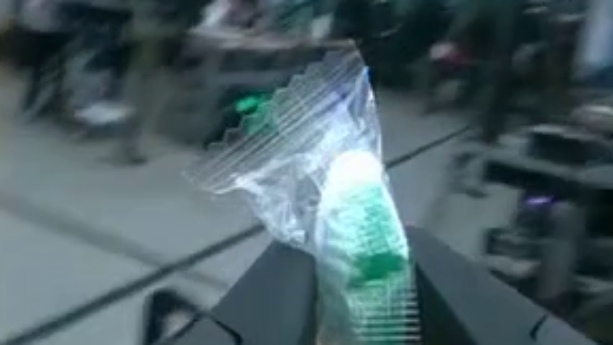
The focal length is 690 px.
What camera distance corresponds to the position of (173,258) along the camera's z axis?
10.064 feet

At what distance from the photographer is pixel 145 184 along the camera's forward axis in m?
4.032

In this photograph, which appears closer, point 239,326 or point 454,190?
point 239,326

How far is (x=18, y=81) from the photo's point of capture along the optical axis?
4.917 meters

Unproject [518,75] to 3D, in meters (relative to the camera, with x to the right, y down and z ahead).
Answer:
(0.417, -0.192, 1.364)

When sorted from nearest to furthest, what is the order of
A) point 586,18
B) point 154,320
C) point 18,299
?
point 154,320 < point 586,18 < point 18,299

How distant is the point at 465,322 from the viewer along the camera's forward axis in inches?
2.93

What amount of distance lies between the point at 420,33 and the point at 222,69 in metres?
1.492

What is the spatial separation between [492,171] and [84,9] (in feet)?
13.906

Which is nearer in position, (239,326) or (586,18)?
(239,326)

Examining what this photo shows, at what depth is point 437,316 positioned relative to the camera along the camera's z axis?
0.081 meters

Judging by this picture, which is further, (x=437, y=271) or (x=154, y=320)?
(x=154, y=320)

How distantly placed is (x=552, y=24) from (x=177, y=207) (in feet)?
8.790

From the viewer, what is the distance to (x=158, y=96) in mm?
5061

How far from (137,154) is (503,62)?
359.3 centimetres

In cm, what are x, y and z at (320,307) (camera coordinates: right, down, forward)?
(0.2, 1.8, 9.5)

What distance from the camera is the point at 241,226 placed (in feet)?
11.852

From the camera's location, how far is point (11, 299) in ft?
7.939

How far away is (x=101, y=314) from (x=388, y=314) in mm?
2516

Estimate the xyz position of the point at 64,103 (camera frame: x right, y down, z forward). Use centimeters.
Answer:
(-176.0, -50.5, 493.7)

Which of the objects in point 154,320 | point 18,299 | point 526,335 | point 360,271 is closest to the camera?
point 526,335

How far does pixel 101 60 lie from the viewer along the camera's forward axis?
16.253ft

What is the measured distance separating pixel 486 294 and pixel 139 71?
201.75 inches
